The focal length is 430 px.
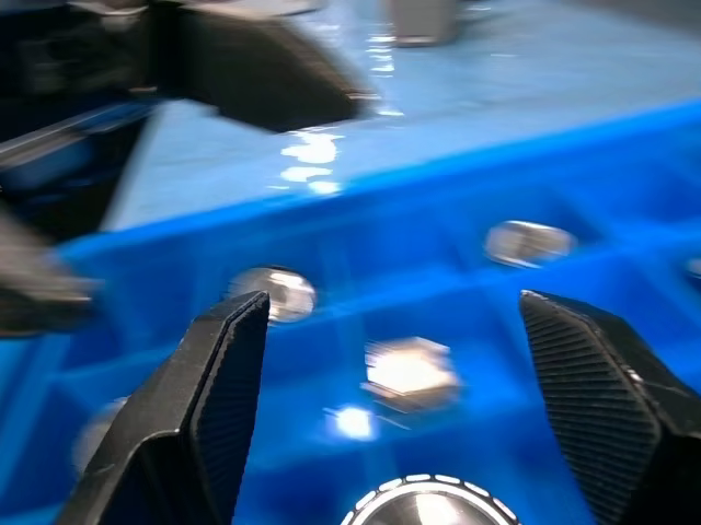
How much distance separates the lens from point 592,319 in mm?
79

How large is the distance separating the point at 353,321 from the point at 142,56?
103 millimetres

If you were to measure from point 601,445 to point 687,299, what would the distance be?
10.3 centimetres

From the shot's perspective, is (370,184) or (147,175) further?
(147,175)

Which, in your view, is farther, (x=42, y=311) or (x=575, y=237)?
(x=575, y=237)

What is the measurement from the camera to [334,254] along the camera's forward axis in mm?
186

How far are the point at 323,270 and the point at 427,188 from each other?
0.184 feet

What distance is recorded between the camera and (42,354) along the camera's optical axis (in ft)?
0.50

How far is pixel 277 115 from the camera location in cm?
10.9

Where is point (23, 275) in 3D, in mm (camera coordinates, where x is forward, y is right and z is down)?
(79, -60, 2)

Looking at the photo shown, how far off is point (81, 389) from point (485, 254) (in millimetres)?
161

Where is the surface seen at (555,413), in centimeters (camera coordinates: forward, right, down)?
(8.6, 4.2, 3.0)

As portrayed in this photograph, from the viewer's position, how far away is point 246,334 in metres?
0.08

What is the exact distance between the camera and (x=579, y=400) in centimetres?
7.7

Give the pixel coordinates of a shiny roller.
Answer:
(422, 504)

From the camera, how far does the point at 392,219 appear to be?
183 mm

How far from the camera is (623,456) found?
65 mm

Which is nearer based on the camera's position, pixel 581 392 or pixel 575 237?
pixel 581 392
